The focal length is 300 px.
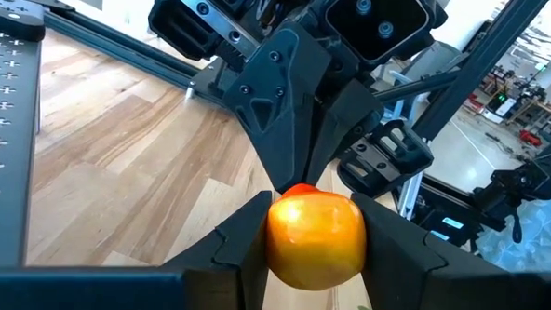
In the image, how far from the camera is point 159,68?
1.904 feet

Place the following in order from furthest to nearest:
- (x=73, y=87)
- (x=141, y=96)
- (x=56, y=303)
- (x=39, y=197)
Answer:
(x=141, y=96) → (x=73, y=87) → (x=39, y=197) → (x=56, y=303)

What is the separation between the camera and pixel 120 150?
38.3cm

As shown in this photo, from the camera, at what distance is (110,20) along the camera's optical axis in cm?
66.0

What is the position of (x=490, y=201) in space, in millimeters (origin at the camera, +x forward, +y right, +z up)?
(647, 478, -103)

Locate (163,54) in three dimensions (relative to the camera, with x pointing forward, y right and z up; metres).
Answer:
(0.627, -0.230, 0.207)

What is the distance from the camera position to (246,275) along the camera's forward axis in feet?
0.216

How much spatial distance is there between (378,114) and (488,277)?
0.471ft

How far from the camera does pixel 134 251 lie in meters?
0.282

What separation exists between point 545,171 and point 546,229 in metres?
1.714

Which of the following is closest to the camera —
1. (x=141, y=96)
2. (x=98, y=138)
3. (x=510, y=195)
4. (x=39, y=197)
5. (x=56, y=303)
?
(x=56, y=303)

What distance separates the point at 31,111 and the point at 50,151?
0.646ft

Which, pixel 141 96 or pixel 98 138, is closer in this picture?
pixel 98 138

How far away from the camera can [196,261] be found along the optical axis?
60 millimetres

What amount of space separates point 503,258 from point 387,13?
2559 millimetres

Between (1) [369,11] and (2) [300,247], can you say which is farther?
(1) [369,11]

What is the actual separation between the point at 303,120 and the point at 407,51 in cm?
7.9

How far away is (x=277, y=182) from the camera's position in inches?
4.88

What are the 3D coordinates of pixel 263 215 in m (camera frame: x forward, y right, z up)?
(0.085, -0.003, -0.017)

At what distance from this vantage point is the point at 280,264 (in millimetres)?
83

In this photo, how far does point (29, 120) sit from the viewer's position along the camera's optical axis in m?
0.168

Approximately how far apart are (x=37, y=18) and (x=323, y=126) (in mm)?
251

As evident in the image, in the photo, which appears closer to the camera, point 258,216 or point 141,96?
point 258,216
